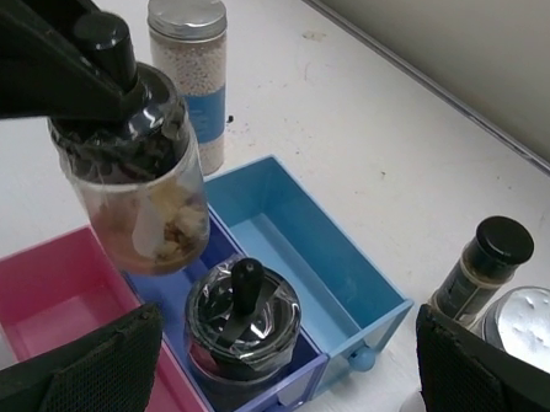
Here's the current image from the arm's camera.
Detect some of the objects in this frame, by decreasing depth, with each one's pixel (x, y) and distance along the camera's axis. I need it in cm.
1. light blue plastic bin: [351, 311], 38.8 cm
2. small black-capped bottle: [500, 245], 32.7 cm
3. jar with silver lid: [243, 319], 25.0 cm

